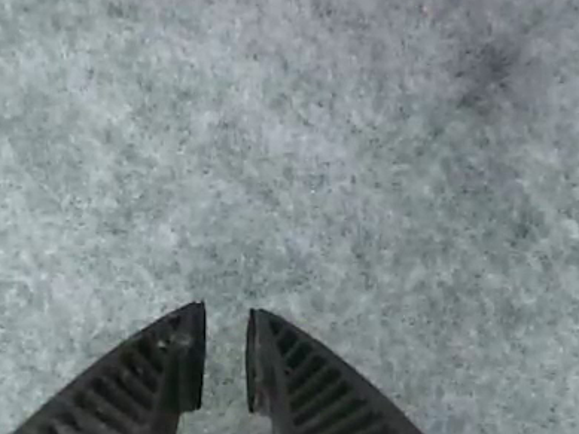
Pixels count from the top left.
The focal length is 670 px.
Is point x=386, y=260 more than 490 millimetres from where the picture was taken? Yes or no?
No.
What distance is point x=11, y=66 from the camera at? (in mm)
Estimated at 193 millimetres.
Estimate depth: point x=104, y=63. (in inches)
7.8 inches, roughly.
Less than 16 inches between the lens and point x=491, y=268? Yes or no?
Yes.
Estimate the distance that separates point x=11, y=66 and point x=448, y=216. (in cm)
Around 14.2 centimetres, point to point.
